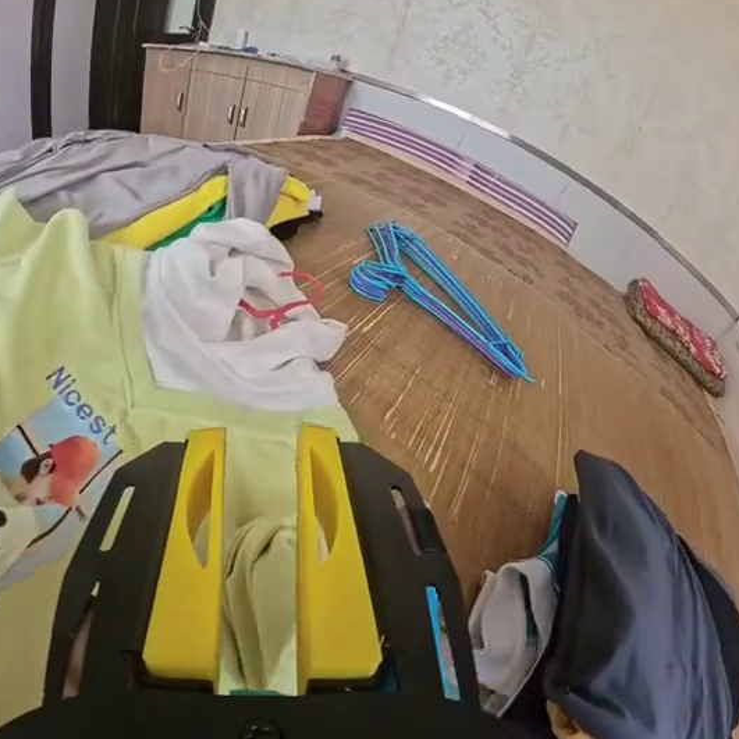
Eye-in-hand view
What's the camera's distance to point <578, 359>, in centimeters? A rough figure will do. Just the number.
99
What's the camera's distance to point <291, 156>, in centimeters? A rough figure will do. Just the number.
145
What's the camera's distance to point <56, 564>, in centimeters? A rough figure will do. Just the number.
22
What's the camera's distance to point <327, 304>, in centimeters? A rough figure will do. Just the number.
65
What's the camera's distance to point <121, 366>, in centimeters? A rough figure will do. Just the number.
35
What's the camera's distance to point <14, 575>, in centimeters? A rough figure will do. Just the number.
19
